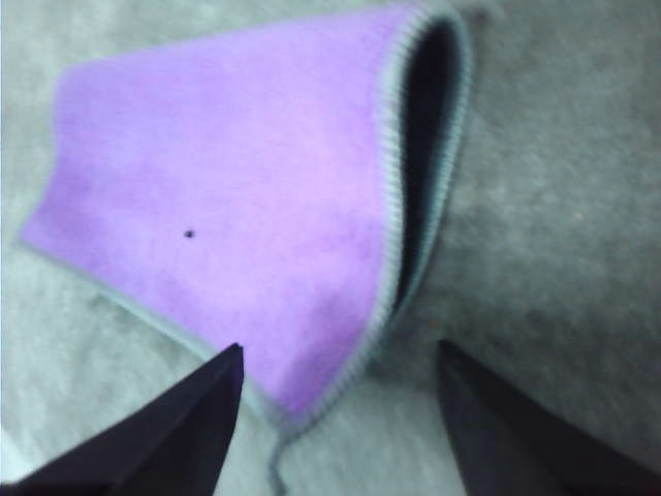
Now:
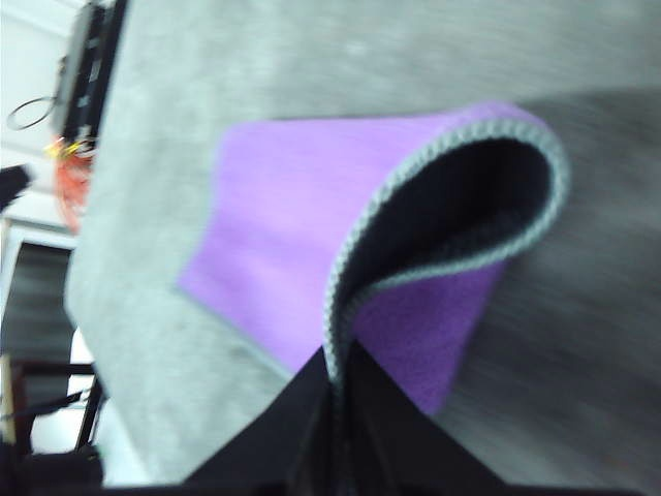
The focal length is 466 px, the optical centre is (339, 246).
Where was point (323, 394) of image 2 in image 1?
on the gripper
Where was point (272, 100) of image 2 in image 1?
[114, 43]
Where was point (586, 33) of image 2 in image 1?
out of view
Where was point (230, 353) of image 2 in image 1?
[91, 305]
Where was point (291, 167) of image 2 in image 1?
[129, 99]
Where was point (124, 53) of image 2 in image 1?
out of view
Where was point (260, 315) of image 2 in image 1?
[111, 254]
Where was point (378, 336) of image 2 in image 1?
moved
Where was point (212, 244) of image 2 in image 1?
[58, 192]
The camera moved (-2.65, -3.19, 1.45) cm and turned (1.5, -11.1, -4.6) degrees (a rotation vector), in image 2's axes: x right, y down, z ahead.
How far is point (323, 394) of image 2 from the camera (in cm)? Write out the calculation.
In image 1: it moves with the camera, so can't triangulate
Depth by eye ~ 9.3 cm
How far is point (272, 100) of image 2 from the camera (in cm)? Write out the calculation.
In image 1: (114, 43)
Lens distortion: small
Corrected for the turn = (114, 43) rotated by (-1.5, 11.1, 4.6) degrees = (233, 58)
Shift in y = 58 - 100 = -42 px
Pixels from centre = 58 - 246 = -188 px
Depth = (focal length * move down - pixels from centre * move ahead) / shift = (466 * (-3.19) - (-188) * 1.45) / (-42) = (-1486.54 - (-272.6)) / (-42) = -1213.94 / (-42) = 28.9 cm
